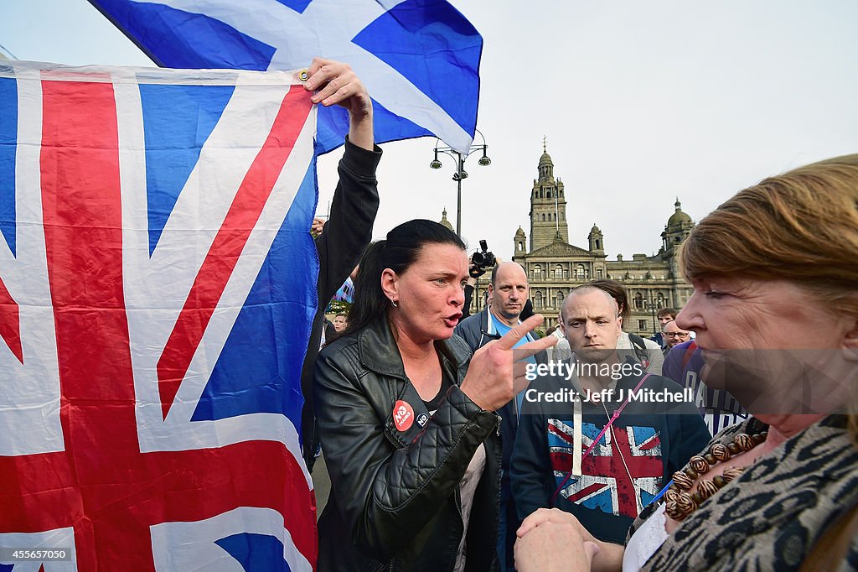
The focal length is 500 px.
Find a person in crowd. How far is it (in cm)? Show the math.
Position in the image: (343, 212)
Endpoints: (312, 470), (353, 71)
Span in the image = sqrt((353 - 312)^2 + (470 - 71)^2) = 401 px
Physical span ≈ 89.6 cm
Depth = focal length * physical span / span in the image = 500 * 89.6 / 401 = 111.7 cm
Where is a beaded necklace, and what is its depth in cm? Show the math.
Position in the image: (701, 468)
Endpoints: (665, 511), (765, 431)
Span in the image = sqrt((765 - 665)^2 + (511 - 431)^2) = 128 px
Physical span ≈ 17.0 cm
Depth = focal length * physical span / span in the image = 500 * 17.0 / 128 = 66.4 cm
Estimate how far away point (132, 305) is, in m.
1.07
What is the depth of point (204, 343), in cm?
108.9
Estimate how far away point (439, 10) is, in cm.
165.3
